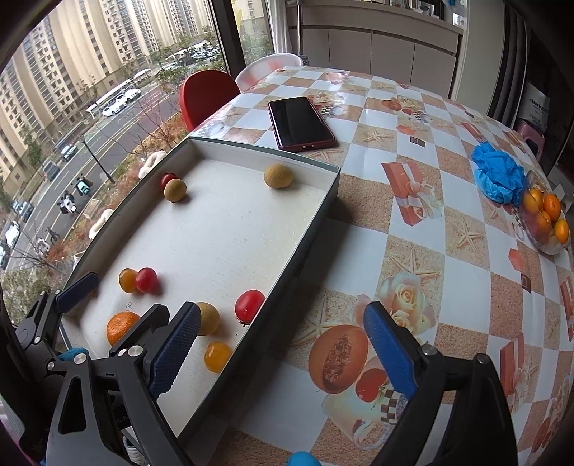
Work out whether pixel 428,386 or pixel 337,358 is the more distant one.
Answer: pixel 337,358
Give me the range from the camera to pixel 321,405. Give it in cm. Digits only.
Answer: 12.4
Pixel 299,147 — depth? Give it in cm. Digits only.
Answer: 25.7
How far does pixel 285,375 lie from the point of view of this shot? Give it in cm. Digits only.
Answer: 13.9
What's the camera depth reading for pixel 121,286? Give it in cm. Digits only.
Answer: 16.8
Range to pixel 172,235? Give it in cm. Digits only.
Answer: 21.0
